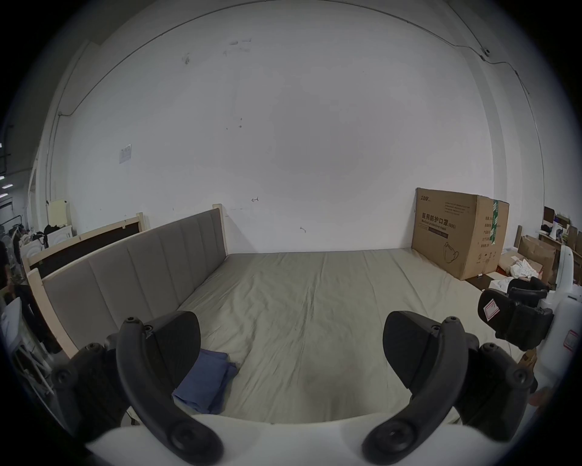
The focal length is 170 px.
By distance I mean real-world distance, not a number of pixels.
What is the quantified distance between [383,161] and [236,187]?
1078 millimetres

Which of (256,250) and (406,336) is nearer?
(406,336)

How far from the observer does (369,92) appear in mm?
923

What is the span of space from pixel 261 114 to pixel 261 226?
81.2 centimetres

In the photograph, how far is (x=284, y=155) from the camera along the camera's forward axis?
3.580ft

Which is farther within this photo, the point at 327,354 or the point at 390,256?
the point at 390,256

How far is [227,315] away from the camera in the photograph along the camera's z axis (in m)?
0.59

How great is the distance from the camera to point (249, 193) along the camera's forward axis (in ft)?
3.83

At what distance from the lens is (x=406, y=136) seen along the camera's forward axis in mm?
994

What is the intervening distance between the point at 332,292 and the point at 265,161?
3.019ft

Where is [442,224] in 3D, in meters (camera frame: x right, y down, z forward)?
(0.992, -0.062, 0.851)

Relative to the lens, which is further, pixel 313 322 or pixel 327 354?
pixel 313 322

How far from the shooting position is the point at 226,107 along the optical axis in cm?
100.0

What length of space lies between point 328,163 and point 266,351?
1.11m

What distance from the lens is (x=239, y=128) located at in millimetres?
1045

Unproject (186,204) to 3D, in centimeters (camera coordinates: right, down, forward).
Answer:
(-83.8, -23.0, 120.3)

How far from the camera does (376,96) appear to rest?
3.034 ft

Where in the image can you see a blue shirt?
(204, 383)
